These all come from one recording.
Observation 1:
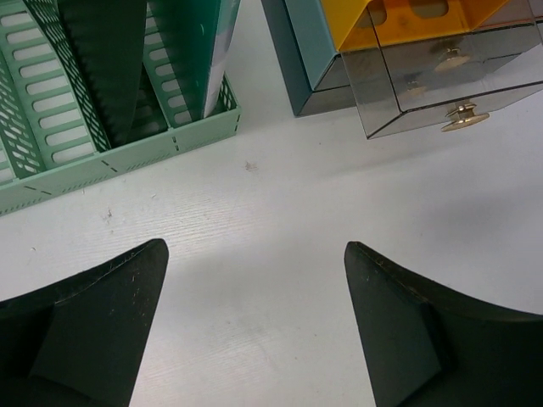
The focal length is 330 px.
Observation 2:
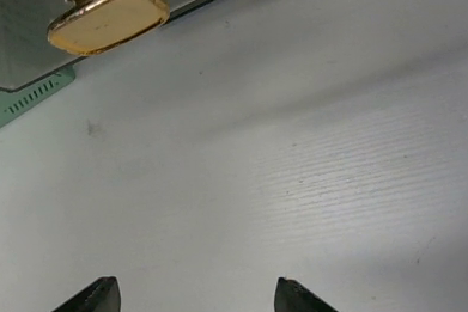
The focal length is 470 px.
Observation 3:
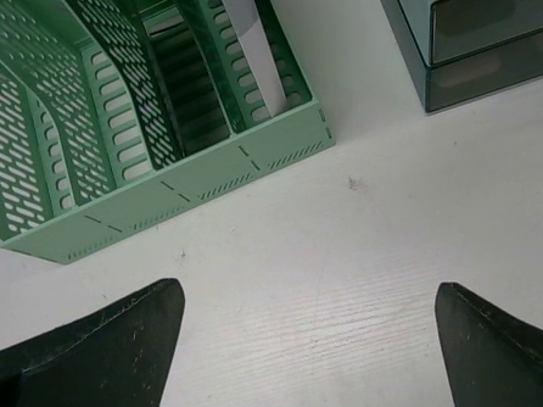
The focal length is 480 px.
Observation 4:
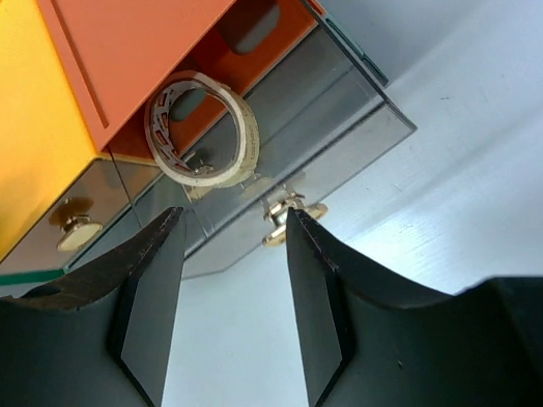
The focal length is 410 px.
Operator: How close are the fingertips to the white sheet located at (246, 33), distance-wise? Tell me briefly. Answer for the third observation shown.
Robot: The gap is 23.7 cm.
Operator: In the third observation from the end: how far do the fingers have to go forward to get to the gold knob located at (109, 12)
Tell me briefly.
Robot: Roughly 6.0 cm ahead of the tips.
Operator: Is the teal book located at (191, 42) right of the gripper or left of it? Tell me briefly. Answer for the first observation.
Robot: I'm going with left.
